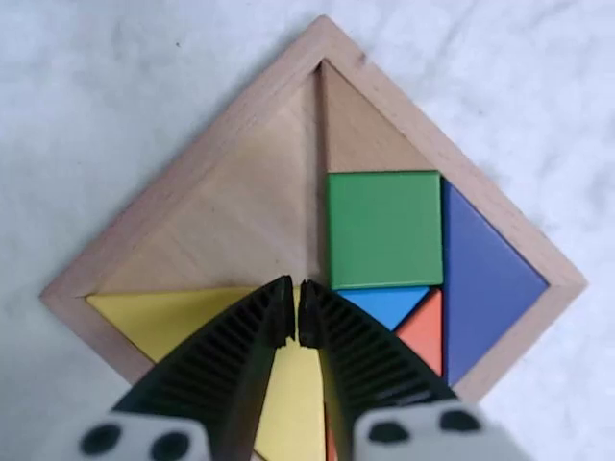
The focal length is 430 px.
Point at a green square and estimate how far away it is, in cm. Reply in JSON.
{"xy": [385, 228], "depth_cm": 13.2}
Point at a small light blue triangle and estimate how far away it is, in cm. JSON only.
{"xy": [387, 304], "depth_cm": 13.3}
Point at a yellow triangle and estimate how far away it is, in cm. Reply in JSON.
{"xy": [157, 321], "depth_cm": 13.2}
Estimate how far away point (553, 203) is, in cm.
14.6
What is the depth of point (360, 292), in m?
0.13
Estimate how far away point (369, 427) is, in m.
0.07
